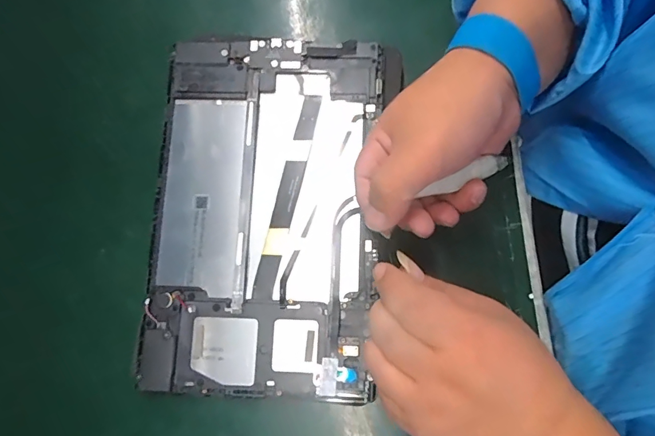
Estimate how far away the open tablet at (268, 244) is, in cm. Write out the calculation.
Endpoints: (285, 39), (254, 396)
Actual size ≈ 23.8 cm
Apparent size = √((285 - 254)² + (396 - 39)²) = 358 px
Focal length ≈ 440 px
Distance from the camera = focal length · actual size / apparent size = 440 · 23.8 / 358 = 29.3 cm
